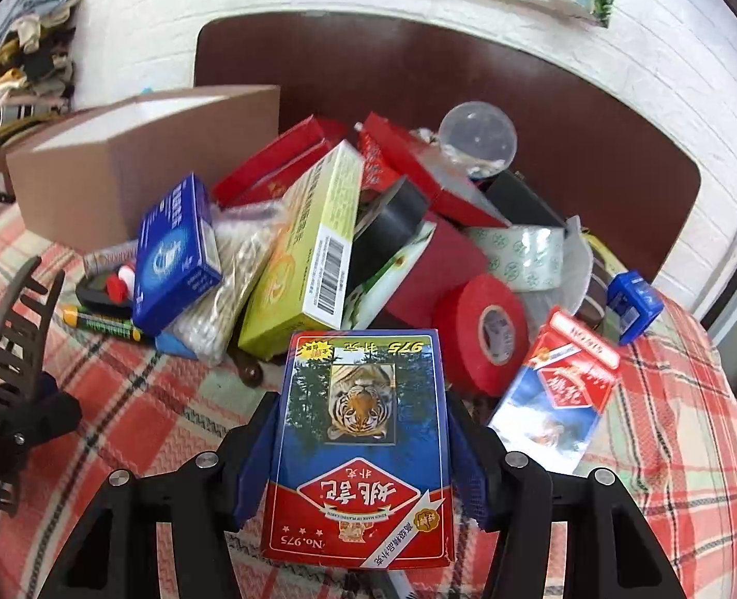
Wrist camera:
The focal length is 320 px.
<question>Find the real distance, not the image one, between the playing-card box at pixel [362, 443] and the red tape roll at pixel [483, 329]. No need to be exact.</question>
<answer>Around 11 cm</answer>
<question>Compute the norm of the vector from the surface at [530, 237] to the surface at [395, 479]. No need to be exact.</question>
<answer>Around 19 cm</answer>
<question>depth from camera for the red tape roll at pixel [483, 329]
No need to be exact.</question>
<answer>Around 17 cm</answer>
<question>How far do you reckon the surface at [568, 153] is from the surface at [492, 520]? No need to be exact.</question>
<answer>Around 45 cm</answer>
